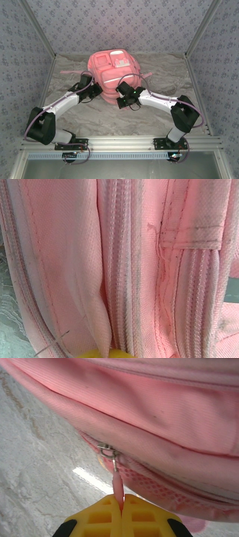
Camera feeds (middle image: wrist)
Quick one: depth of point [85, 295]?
About 0.08 metres.
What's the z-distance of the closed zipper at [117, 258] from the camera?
The camera is 0.08 metres from the closed zipper at [117, 258].
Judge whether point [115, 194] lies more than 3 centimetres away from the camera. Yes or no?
Yes
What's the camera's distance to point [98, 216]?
0.07 metres.
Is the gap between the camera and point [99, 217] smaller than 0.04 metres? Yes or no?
No
